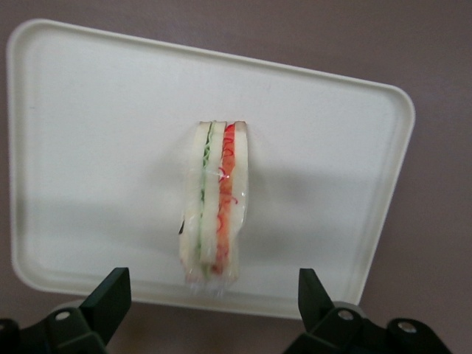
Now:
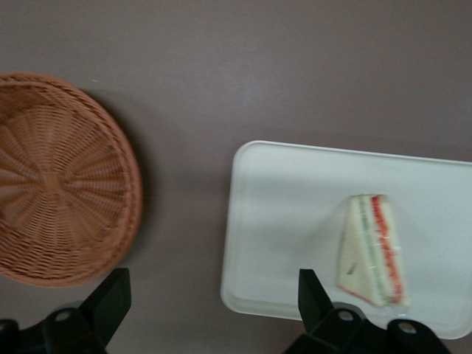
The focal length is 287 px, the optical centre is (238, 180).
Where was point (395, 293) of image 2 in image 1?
[217, 258]
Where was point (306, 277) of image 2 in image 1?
on the gripper
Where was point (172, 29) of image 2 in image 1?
out of view
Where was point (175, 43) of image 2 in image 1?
out of view
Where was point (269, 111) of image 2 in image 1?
out of view
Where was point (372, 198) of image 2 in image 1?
[227, 127]
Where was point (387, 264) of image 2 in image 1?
[218, 215]
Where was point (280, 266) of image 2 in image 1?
[103, 224]
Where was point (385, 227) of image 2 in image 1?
[231, 164]
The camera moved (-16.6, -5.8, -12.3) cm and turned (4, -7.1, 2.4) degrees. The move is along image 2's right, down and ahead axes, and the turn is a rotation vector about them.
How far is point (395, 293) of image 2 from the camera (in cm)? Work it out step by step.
Same point in image 1: (217, 258)
Lens distortion: small
Corrected for the turn = (217, 258) rotated by (-4, 7.1, -2.4) degrees = (256, 280)
Shift in x = 256 - 395 = -139 px
Pixels from centre = 256 - 238 = 18 px
Depth = (focal length × move right - pixels from centre × move ahead) / shift = (287 × (-16.6) - 18 × (-12.3)) / (-139) = (-4764.2 - (-221.4)) / (-139) = -4542.8 / (-139) = 32.7 cm
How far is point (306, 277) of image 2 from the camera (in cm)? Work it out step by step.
Same point in image 1: it moves with the camera, so can't triangulate
Estimated depth ≈ 13.3 cm
